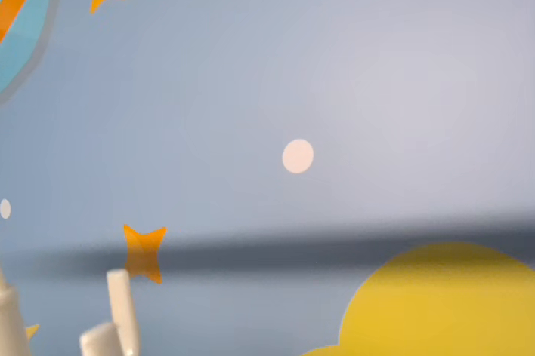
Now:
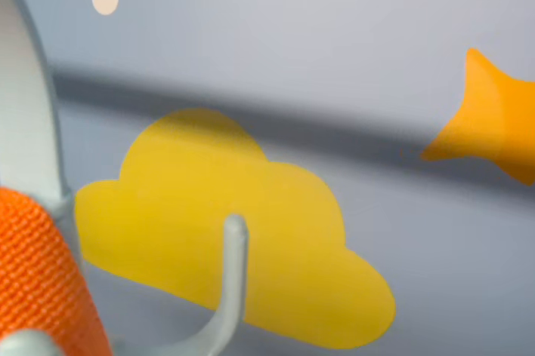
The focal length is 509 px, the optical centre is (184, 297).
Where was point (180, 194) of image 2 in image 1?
[424, 346]
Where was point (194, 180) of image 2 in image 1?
[442, 327]
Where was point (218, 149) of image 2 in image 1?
[470, 284]
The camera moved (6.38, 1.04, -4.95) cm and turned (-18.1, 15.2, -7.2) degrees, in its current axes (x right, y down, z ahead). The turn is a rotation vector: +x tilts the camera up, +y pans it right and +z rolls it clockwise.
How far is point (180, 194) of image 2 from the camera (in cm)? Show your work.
In image 1: (424, 346)
Lens distortion: small, but non-square pixels can throw off triangulation
Depth ≈ 37.6 cm
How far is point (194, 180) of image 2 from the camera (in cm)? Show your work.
In image 1: (442, 327)
Lens distortion: small, but non-square pixels can throw off triangulation
Depth ≈ 36.8 cm
